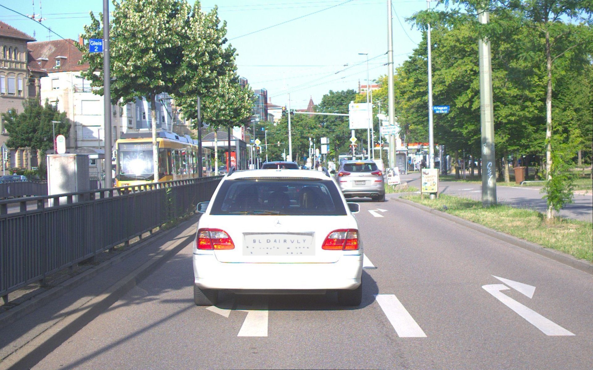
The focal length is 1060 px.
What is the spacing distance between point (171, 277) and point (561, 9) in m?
11.6

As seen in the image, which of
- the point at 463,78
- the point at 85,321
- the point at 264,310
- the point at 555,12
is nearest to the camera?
the point at 85,321

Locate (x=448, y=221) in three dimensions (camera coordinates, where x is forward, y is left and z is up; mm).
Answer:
(26432, -3838, -998)

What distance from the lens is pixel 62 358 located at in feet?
28.0

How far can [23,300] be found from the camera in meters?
10.3

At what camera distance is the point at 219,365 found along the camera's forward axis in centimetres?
822

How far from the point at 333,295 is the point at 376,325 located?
1.85 ft

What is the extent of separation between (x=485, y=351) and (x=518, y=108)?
47456mm

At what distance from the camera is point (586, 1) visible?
21.1 metres

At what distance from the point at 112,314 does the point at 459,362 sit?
404 cm

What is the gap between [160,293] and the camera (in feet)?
41.8

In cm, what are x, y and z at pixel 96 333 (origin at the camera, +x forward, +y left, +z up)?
(979, 183, -140)

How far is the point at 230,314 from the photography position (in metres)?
10.9

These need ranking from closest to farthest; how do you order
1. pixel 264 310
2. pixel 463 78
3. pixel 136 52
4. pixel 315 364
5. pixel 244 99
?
pixel 315 364, pixel 264 310, pixel 136 52, pixel 244 99, pixel 463 78

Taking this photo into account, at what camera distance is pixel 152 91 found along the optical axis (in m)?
24.7

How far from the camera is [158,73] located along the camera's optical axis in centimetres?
2464

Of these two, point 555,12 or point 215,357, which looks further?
point 555,12

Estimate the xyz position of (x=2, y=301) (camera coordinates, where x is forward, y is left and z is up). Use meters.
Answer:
(9.33, 2.58, -1.05)

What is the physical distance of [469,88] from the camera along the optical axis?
196ft

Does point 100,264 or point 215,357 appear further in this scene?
point 100,264

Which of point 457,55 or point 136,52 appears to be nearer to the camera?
point 136,52

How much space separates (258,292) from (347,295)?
85 centimetres

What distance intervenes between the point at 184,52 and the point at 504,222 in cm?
835
